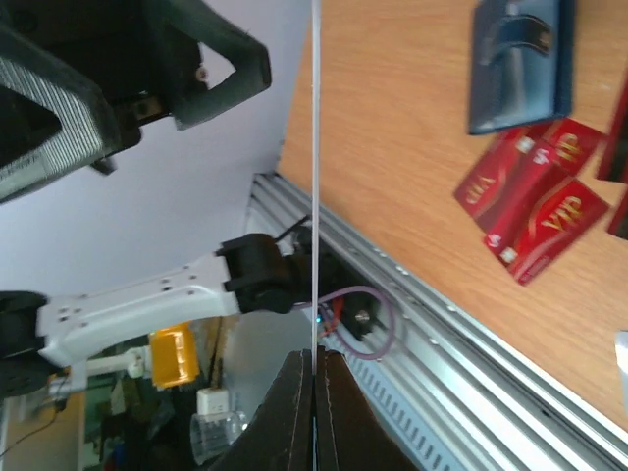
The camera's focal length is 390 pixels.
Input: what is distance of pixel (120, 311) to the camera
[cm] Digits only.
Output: 40.0
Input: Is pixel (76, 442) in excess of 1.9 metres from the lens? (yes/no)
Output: No.
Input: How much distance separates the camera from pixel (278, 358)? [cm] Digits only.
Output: 66.5
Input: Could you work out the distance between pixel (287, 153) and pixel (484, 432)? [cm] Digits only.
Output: 48.3
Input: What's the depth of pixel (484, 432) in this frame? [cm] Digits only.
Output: 33.1
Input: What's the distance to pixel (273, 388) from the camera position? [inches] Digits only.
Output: 2.8
